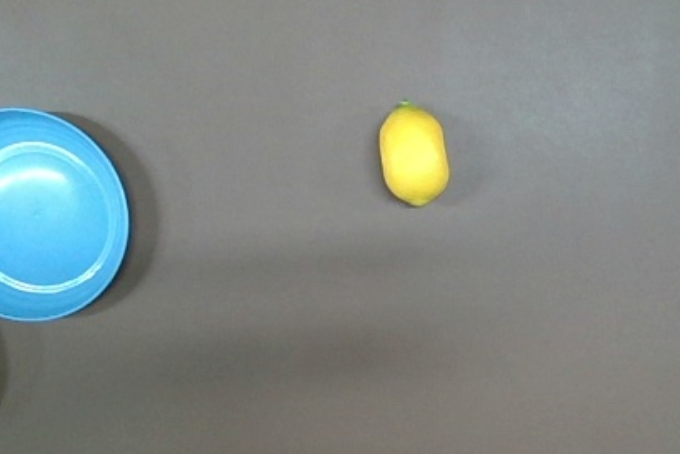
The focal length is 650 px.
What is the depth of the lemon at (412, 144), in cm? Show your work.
Physical size ≈ 9.3 cm
Edges: (406, 102), (421, 206)
Apparent size = sqrt((421 - 406)^2 + (206 - 102)^2) = 105 px
Distance = focal length * physical size / apparent size = 650 * 9.3 / 105 = 57.6 cm
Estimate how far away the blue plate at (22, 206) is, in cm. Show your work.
Physical size ≈ 20.0 cm
Edges: (23, 109), (23, 319)
Apparent size = 319 - 109 = 210 px
Distance = focal length * physical size / apparent size = 650 * 20.0 / 210 = 61.9 cm
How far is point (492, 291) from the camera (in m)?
0.631
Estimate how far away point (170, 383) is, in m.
0.651
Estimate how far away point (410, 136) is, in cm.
55.4
